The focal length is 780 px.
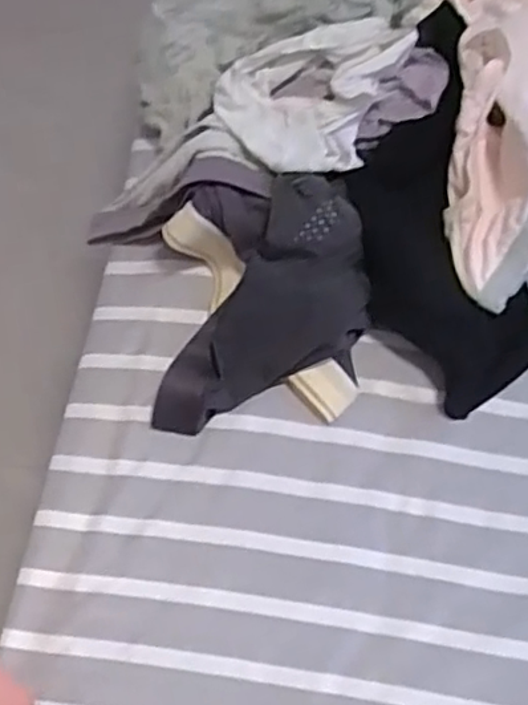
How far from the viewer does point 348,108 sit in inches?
24.36

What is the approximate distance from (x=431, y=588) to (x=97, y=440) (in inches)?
10.73

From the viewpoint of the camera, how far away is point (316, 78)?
2.110ft

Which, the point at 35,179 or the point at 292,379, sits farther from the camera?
the point at 35,179

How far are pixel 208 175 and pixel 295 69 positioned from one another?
0.119 metres

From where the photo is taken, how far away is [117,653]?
536 mm

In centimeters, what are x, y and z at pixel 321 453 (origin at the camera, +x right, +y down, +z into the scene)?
(4.3, 7.6, 59.2)

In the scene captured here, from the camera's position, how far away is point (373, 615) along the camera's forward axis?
0.547 metres

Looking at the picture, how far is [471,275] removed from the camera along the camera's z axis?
24.01 inches

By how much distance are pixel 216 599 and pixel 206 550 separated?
0.036 m

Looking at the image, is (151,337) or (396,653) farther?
(151,337)

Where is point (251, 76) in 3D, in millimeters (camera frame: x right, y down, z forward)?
(-11, -225, 647)

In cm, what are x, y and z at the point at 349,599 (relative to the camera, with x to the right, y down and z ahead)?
(6.0, 17.4, 54.9)

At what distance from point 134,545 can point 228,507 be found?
7.4cm

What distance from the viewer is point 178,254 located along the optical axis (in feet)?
2.164

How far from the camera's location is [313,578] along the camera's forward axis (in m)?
0.554

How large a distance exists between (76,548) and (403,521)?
0.242 m

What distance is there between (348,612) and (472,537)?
0.107 metres

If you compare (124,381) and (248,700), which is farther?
(124,381)

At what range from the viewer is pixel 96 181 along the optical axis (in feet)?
3.663

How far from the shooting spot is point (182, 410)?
0.600 meters

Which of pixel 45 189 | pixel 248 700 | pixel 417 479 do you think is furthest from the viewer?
pixel 45 189

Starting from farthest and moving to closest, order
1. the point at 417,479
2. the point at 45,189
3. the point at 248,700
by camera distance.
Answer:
1. the point at 45,189
2. the point at 417,479
3. the point at 248,700
